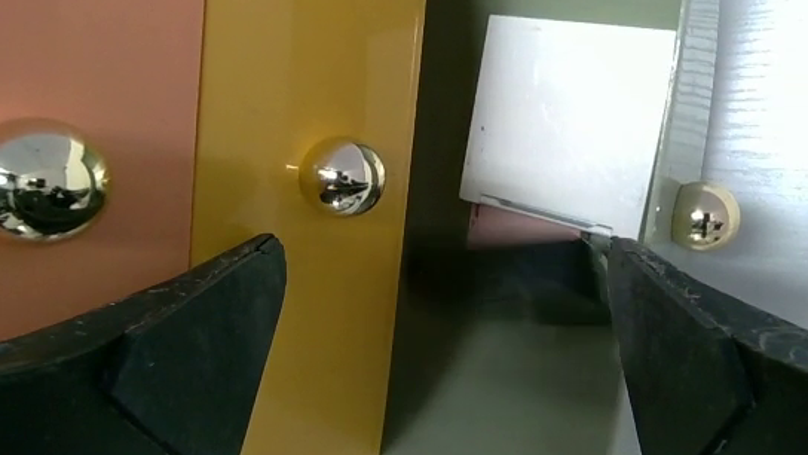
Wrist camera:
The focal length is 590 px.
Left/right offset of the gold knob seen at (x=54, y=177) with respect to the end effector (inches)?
My estimate is 2.5in left.
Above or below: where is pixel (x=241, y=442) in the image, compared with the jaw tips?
Pixel (x=241, y=442) appears below the jaw tips in the image.
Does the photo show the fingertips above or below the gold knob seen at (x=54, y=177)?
In the photo, the fingertips are below the gold knob seen at (x=54, y=177).
